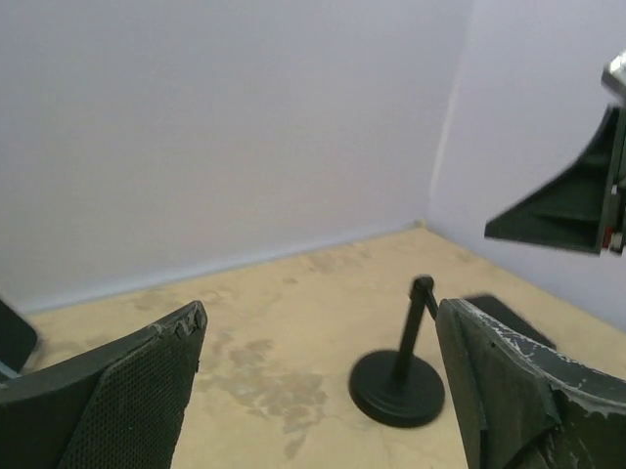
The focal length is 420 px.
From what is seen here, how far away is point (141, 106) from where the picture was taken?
1.764 feet

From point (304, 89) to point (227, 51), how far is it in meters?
0.138

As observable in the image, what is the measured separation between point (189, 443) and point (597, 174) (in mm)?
404

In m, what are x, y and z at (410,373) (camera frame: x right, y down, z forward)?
(0.113, 0.161, 0.477)

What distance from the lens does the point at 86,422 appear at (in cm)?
8.8

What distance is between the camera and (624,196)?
9.93 inches

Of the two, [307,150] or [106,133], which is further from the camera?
[307,150]

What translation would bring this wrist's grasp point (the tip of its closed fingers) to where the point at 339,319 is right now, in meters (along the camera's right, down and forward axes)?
(0.033, 0.094, 0.442)

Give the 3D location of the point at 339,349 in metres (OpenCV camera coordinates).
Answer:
(0.035, 0.147, 0.535)

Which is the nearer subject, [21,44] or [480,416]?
[480,416]

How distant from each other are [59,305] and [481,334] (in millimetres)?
601

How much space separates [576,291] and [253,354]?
607mm

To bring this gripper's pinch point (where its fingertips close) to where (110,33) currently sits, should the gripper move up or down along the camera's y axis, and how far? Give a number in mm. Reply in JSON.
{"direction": "up", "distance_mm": 249}

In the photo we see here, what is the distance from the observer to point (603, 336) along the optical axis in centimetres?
61.7

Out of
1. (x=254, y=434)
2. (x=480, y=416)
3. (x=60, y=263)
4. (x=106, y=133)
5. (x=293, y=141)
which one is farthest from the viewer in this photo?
(x=293, y=141)

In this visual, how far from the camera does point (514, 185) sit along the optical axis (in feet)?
2.654

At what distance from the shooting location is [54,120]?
1.617 feet

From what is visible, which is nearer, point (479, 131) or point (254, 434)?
point (254, 434)

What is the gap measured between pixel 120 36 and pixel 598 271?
808 mm

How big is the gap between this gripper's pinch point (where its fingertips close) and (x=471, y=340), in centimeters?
4.9

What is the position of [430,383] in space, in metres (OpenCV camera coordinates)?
(0.135, 0.170, 0.467)

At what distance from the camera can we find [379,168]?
83.9cm

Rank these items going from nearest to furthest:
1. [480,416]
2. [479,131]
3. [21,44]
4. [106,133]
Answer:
[480,416] < [21,44] < [106,133] < [479,131]

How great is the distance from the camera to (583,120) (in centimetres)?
68.3

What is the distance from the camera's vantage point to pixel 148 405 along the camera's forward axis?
112 millimetres

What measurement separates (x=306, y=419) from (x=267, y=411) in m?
0.041

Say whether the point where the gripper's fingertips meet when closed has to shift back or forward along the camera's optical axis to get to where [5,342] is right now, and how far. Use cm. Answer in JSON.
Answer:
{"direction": "forward", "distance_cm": 28.3}
